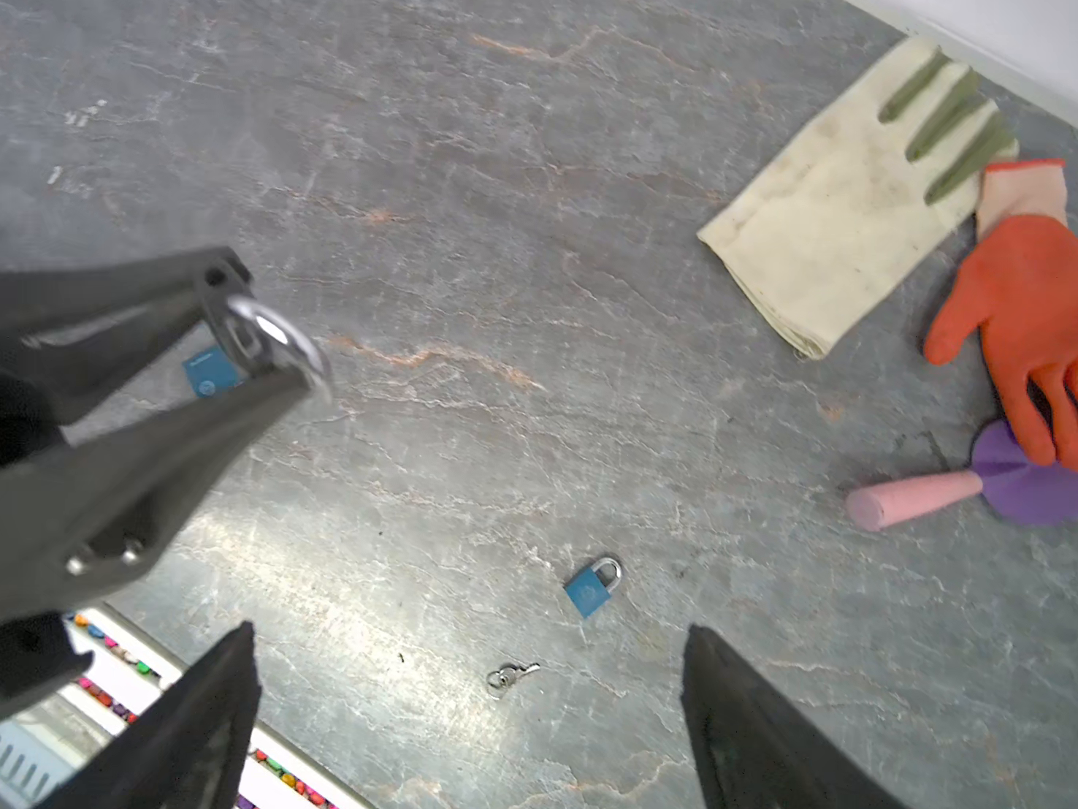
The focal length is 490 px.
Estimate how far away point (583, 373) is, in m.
0.381
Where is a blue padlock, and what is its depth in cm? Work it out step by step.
Pixel: (590, 590)
Edges: (573, 603), (620, 565)
Span in the image = √((620 - 573)² + (603 - 565)²) = 60 px
Real span ≈ 4.4 cm
Distance = focal length × real span / span in the image = 490 × 4.4 / 60 = 35.9 cm
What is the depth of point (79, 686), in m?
0.359
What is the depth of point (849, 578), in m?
0.359
